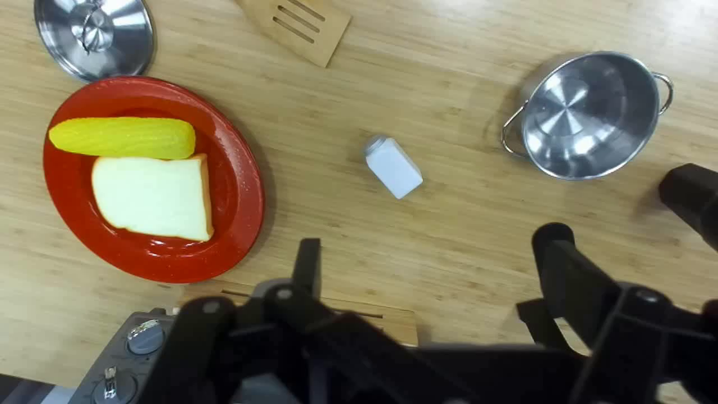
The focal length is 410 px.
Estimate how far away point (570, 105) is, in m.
0.435
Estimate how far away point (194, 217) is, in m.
0.497
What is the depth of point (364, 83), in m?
0.446
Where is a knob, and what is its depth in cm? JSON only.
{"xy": [146, 338], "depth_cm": 46.8}
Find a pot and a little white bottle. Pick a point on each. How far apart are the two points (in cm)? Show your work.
Pot: at (592, 114), depth ≈ 43.4 cm
Little white bottle: at (394, 168), depth ≈ 44.7 cm
Difference across the image ≈ 21.4 cm
Depth difference = 44.7 - 43.4 = 1.3 cm
Distance = √(difference across the image² + depth difference²) = √(21.4² + 1.3²) = 21.4 cm
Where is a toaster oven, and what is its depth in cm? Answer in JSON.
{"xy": [120, 359], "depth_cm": 44.8}
